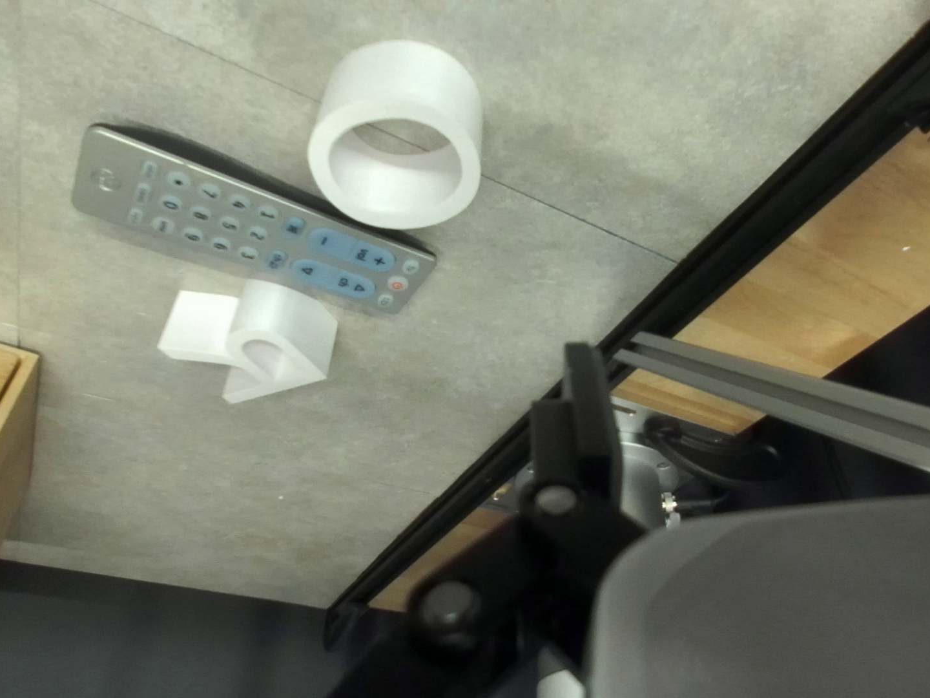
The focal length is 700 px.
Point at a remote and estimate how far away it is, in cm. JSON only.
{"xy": [159, 185], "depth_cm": 28.9}
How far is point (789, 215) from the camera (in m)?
0.325
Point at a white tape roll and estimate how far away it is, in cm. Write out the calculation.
Position in the image: (396, 81)
Edge pixels: (391, 227), (399, 40)
Size in the image = √((399 − 391)² + (227 − 40)²) = 187 px
Real size ≈ 7.2 cm
Distance = focal length × real size ÷ size in the image = 700 × 7.2 ÷ 187 = 27.0 cm
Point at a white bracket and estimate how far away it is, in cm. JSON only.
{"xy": [267, 330], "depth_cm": 34.5}
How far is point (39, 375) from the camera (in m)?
0.430
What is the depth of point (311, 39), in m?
0.271
